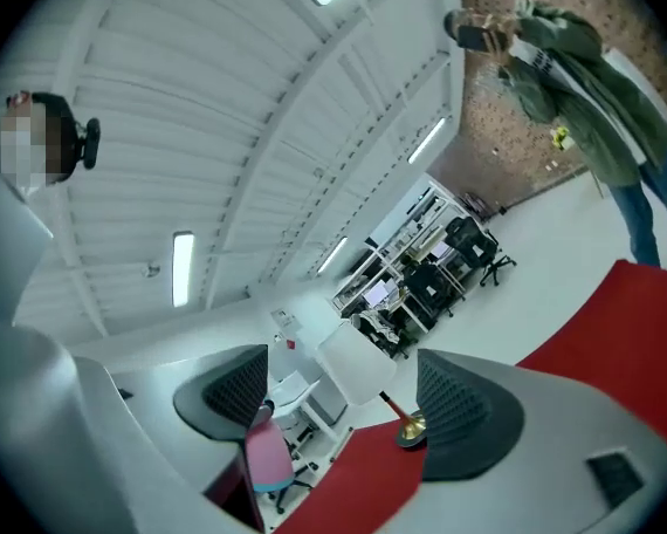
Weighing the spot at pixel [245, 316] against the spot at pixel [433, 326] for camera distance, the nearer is the spot at pixel [433, 326].
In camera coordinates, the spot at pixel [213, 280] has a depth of 2.14 m.
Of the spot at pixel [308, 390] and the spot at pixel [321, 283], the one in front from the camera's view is the spot at pixel [308, 390].
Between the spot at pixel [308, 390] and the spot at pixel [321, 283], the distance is 3.04 m.
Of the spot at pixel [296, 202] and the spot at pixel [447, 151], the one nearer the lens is the spot at pixel [296, 202].
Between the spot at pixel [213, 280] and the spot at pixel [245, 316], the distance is 0.91 m.
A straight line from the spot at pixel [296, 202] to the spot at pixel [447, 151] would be 4.21 m long.
